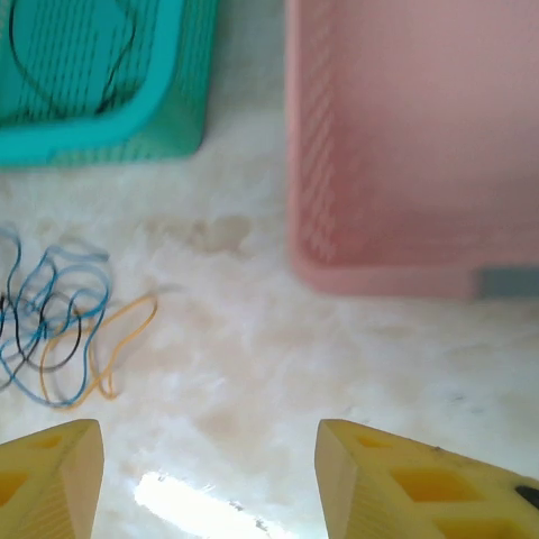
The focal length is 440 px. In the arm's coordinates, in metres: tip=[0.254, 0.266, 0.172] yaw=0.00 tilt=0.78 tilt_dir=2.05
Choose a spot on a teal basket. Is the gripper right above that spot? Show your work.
Teal basket: at (108, 84)
Spot straight below the gripper: (332, 399)
Gap right in the picture ≈ -0.149 m
Gap up in the picture ≈ 0.228 m
Picture right, in the arm's axes = (cos(yaw), sin(yaw)) = (cos(0.00), sin(0.00)) = (1.000, 0.000)
Picture up, in the arm's axes = (-sin(yaw), cos(yaw)) = (0.000, 1.000)
Move = gap right · picture right + gap up · picture up = -0.149 · (1.000, 0.000) + 0.228 · (0.000, 1.000) = (-0.149, 0.228) m
Target = tip + move = (0.254, 0.266) + (-0.149, 0.228) = (0.105, 0.494) m
Length of the move = √((-0.149)² + 0.228²) = 0.272 m
Lined up (within 0.02 m)? 0.272 ≥ 0.02, so no
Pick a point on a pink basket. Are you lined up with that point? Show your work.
Pink basket: at (427, 106)
Spot straight below the gripper: (332, 399)
Gap right in the picture ≈ 0.062 m
Gap up in the picture ≈ 0.157 m
Picture right, in the arm's axes = (cos(yaw), sin(yaw)) = (cos(0.00), sin(0.00)) = (1.000, 0.000)
Picture up, in the arm's axes = (-sin(yaw), cos(yaw)) = (0.000, 1.000)
Move = gap right · picture right + gap up · picture up = 0.062 · (1.000, 0.000) + 0.157 · (0.000, 1.000) = (0.062, 0.157) m
Target = tip + move = (0.254, 0.266) + (0.062, 0.157) = (0.316, 0.423) m
Length of the move = √(0.062² + 0.157²) = 0.169 m
Lined up (within 0.02 m)? 0.169 ≥ 0.02, so no
